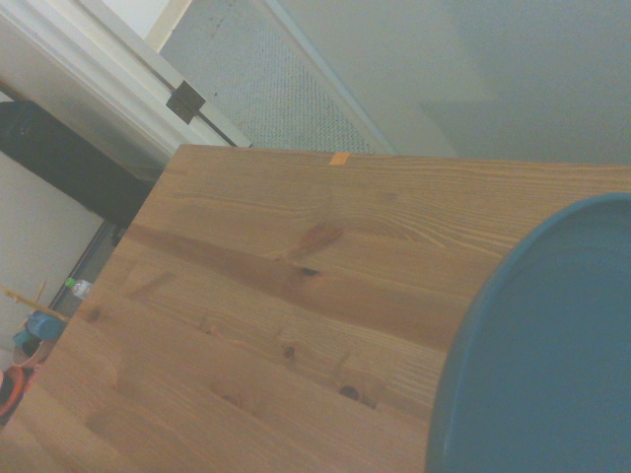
1. i need the depth for the spot at pixel (21, 305)
215 centimetres
2. Where along the depth axis is the spot at pixel (62, 36), counting from the camera?
165 centimetres
3. Say the depth of the spot at pixel (12, 163).
209 centimetres
4. Which is the more faraway one, the spot at pixel (45, 205) or the spot at pixel (346, 147)?
the spot at pixel (45, 205)
5. the depth at the spot at pixel (186, 172)?
79 centimetres
